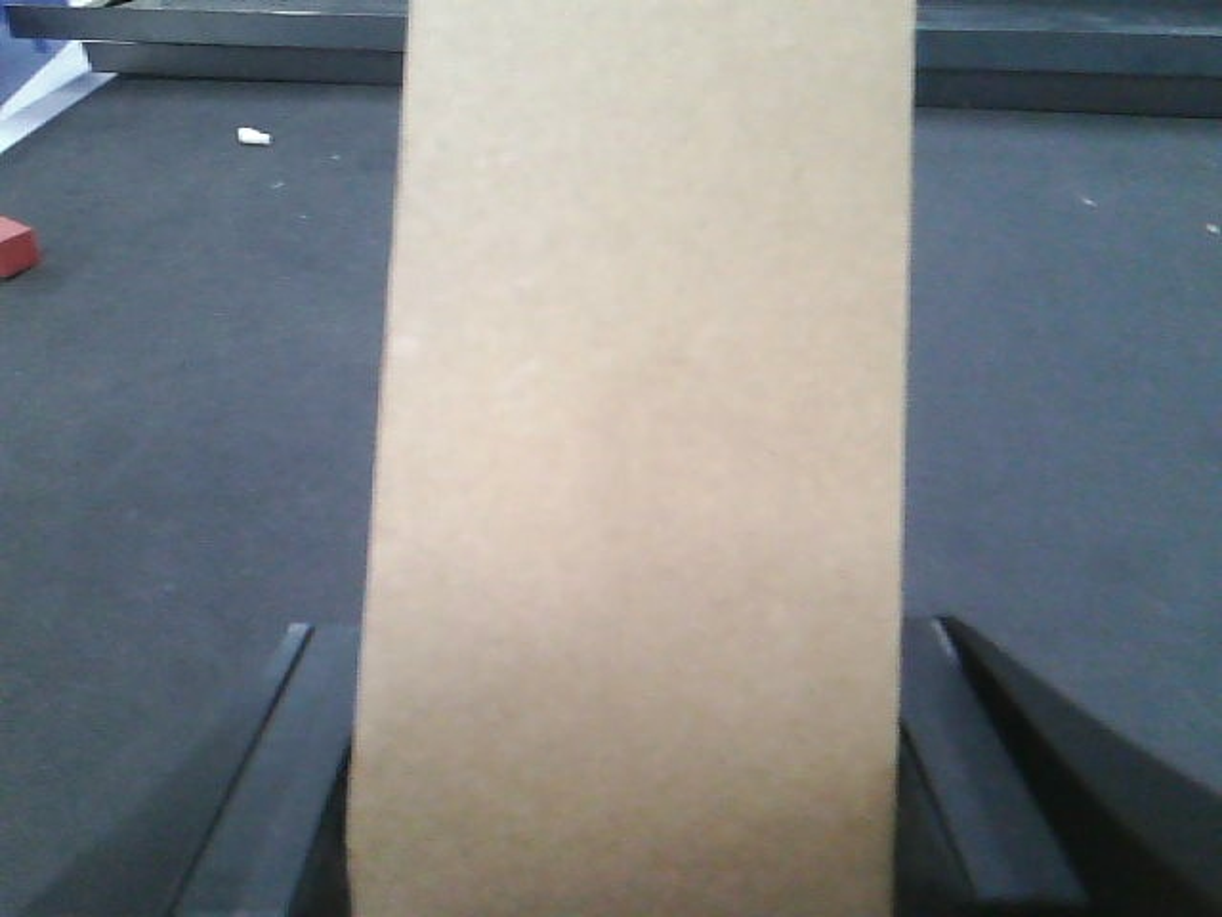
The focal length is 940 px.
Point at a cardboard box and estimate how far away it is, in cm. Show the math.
Pixel: (640, 440)
Edge pixels: (376, 452), (903, 465)
Size in pixels = √((903 - 376)² + (465 - 452)²) = 527 px
Real size ≈ 4.8 cm
Distance from the camera = focal length · real size / size in pixels = 940 · 4.8 / 527 = 8.6 cm
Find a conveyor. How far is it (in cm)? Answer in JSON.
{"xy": [174, 423], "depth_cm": 66.2}
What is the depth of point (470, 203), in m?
0.089
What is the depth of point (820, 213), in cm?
8.8
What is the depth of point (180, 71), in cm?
114.5
